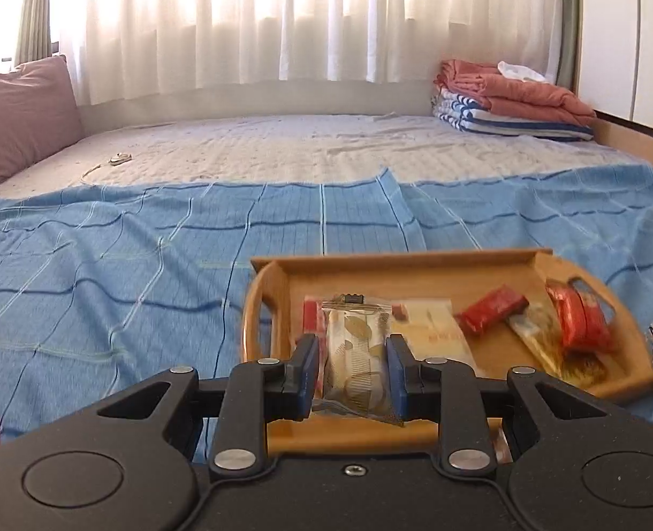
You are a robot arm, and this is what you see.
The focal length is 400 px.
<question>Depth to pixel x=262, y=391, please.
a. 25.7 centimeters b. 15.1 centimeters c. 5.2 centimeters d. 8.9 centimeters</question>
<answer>d</answer>
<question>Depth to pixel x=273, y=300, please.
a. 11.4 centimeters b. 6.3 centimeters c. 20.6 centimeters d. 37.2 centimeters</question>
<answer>d</answer>
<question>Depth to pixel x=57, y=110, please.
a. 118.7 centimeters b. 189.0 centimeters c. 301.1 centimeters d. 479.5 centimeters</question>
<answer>a</answer>
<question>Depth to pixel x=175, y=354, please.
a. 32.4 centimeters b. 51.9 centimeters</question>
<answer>a</answer>
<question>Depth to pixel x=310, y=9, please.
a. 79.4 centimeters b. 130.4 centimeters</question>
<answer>b</answer>
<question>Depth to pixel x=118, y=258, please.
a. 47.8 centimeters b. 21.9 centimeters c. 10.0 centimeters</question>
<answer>a</answer>
